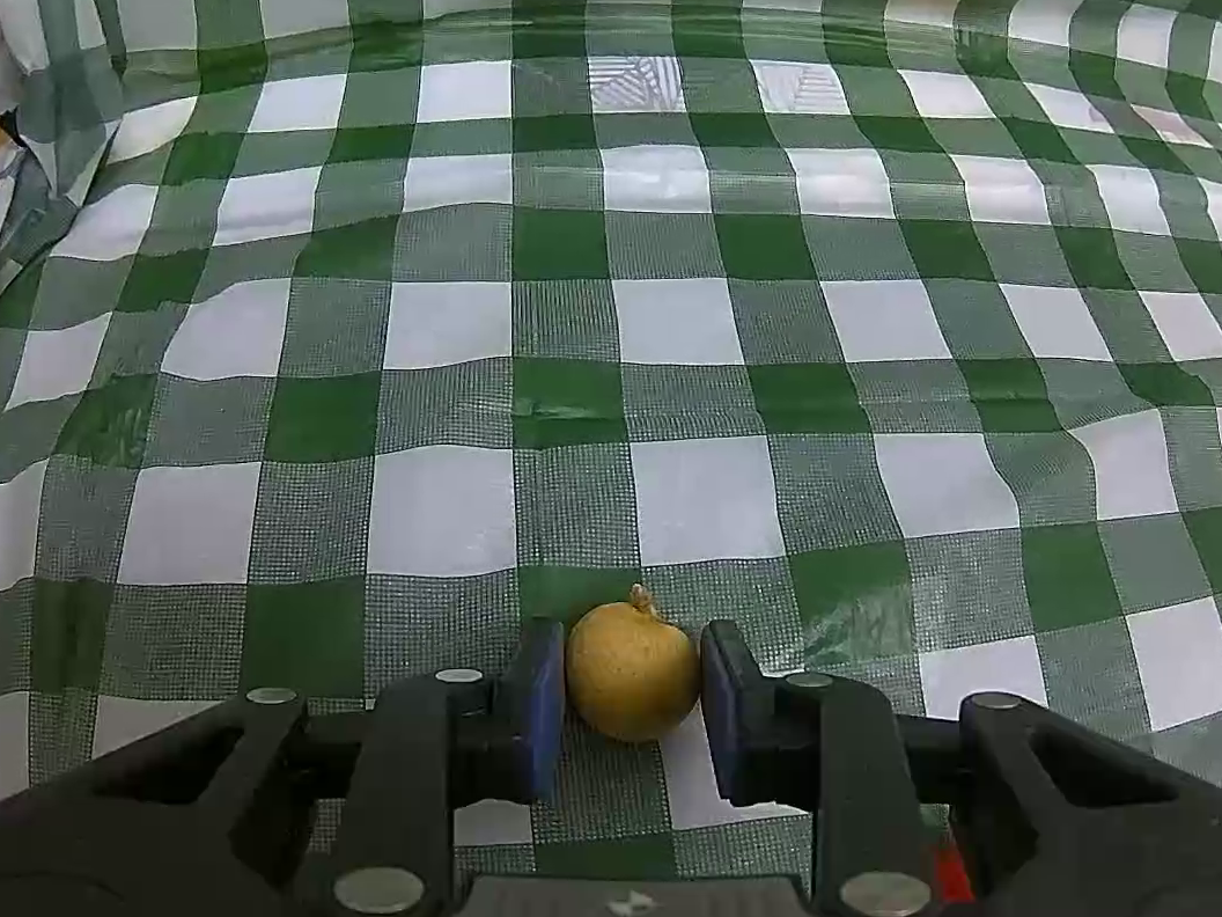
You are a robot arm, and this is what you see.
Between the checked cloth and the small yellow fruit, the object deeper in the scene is the checked cloth.
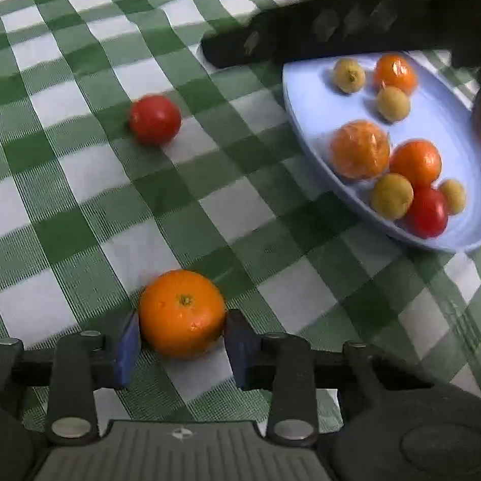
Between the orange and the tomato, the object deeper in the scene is the tomato.
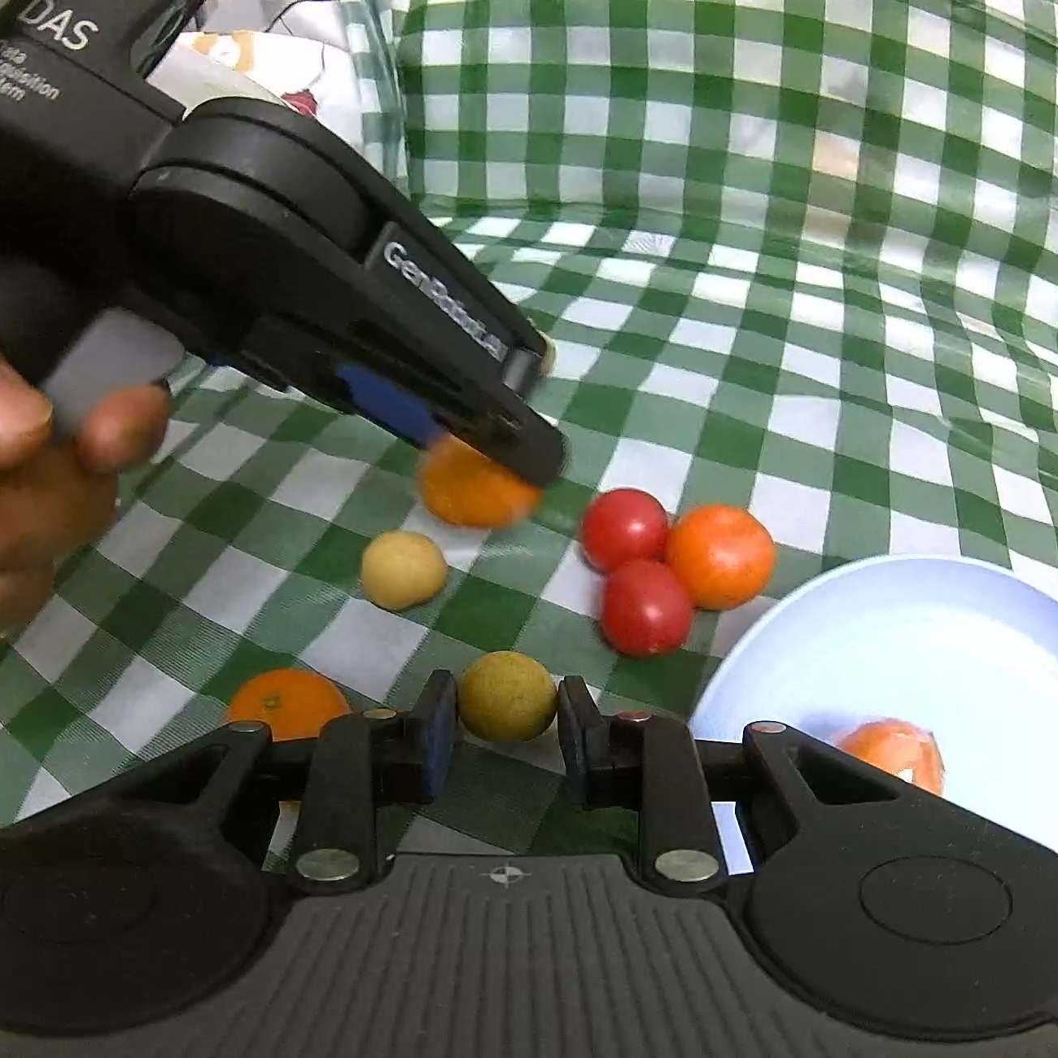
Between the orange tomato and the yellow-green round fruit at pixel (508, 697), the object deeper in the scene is the orange tomato.
